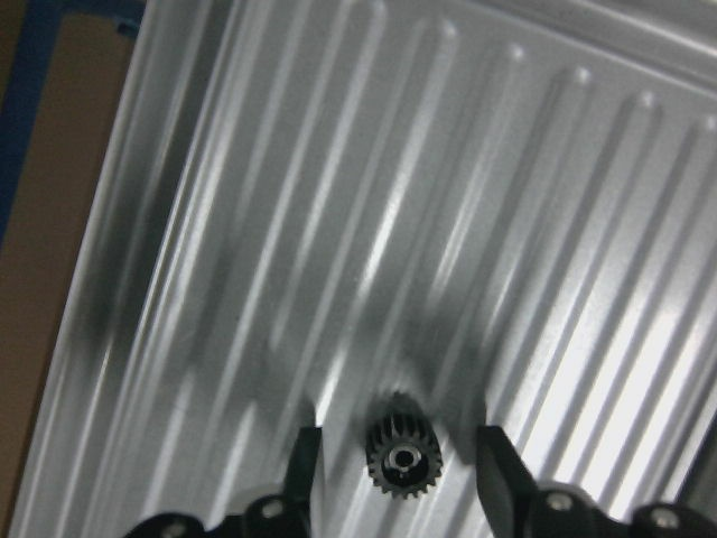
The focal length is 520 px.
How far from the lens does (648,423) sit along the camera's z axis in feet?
0.514

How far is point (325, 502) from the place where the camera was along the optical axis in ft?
0.530

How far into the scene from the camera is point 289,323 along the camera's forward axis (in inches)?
5.98

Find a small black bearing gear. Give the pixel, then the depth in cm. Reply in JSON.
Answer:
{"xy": [403, 457], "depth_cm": 15.2}

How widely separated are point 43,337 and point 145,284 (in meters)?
0.036

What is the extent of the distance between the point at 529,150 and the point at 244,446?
0.120 metres

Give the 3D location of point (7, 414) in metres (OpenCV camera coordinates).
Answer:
(-0.107, 0.044, 0.157)

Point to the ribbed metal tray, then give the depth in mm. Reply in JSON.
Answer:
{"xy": [504, 167], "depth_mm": 145}

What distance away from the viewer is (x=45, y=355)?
0.505 ft

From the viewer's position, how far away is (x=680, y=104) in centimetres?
14.2

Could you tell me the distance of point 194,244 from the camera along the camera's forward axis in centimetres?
14.8

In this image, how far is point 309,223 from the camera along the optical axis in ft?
0.483

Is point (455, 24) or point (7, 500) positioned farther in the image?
point (7, 500)

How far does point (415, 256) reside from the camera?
14.9cm

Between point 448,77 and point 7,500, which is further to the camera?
point 7,500

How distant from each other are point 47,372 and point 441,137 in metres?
0.134

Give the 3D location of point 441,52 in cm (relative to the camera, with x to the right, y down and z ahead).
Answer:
(2.2, -5.8, 14.0)

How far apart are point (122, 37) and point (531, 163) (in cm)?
11.6
